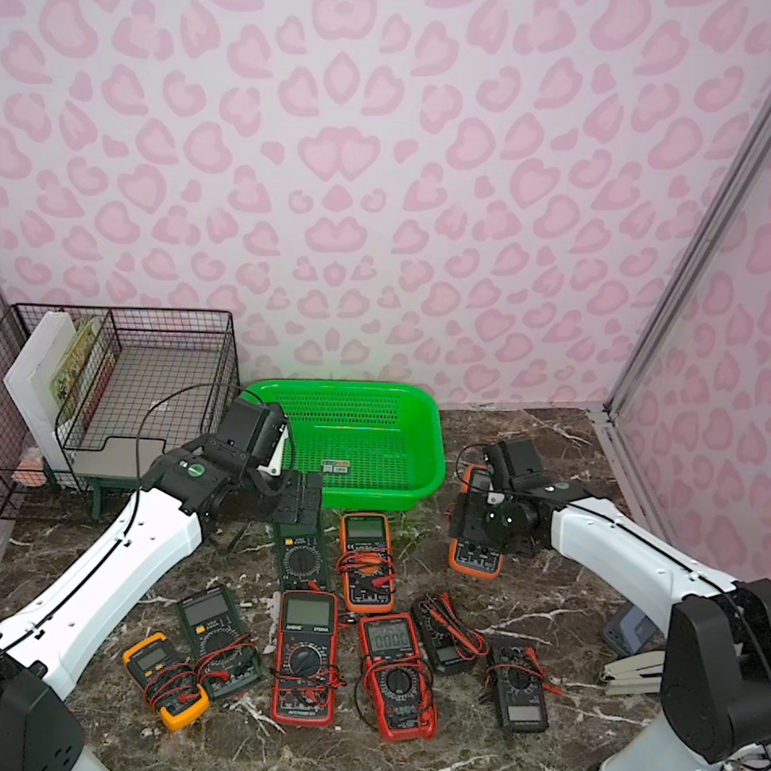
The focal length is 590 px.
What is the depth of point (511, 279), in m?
1.05
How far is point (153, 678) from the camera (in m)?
0.84
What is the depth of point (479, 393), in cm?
125.0
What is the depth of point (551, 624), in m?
0.93
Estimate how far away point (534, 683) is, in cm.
83.6
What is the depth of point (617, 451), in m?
1.19
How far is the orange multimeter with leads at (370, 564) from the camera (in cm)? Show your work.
Physical size ≈ 17.2 cm
Endpoints: (370, 513), (370, 614)
Size in the image = 614 − 513 = 101 px
Distance from the camera = focal length × physical size / size in the image = 590 × 17.2 / 101 = 100.5 cm
